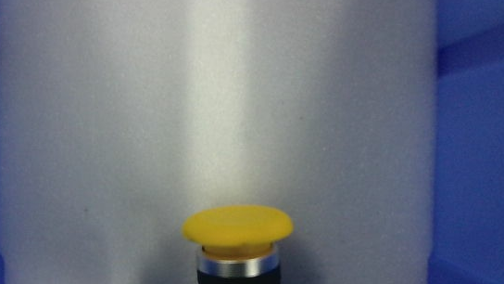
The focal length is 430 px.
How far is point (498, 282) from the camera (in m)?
0.140
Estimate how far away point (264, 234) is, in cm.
14.4
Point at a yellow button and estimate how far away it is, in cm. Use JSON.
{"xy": [238, 232], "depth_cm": 14.5}
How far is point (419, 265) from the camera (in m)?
0.177
